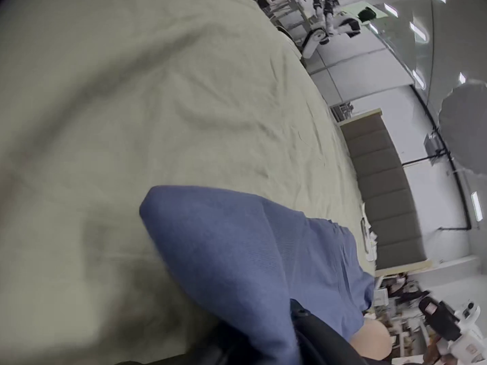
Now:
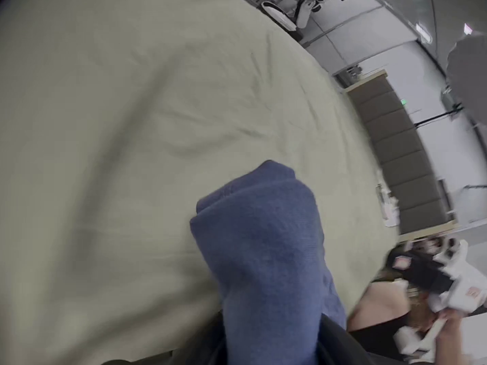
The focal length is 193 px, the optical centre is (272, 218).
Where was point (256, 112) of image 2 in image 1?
[272, 113]
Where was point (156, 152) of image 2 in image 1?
[164, 108]
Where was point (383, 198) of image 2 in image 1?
[365, 231]
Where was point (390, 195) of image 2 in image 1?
[370, 230]
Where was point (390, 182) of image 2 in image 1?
[371, 218]
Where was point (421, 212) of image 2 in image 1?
[399, 249]
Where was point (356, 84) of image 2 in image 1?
[349, 120]
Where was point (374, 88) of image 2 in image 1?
[366, 125]
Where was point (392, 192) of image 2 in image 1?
[371, 228]
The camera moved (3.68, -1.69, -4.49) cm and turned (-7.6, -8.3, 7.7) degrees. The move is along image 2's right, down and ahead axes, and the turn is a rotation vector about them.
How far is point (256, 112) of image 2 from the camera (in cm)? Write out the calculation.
Match in image 1: (272, 113)
Lens distortion: too large to triangulate
Depth by eye ≈ 26.9 cm
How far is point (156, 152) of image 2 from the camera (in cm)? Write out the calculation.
Match in image 1: (164, 108)
Lens distortion: too large to triangulate
Depth by eye ≈ 14.4 cm
